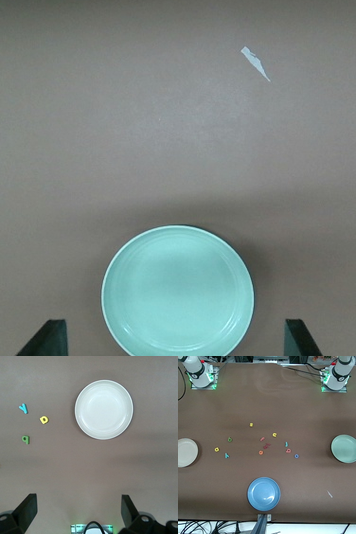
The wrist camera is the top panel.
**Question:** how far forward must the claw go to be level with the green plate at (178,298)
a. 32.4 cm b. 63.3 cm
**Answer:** a

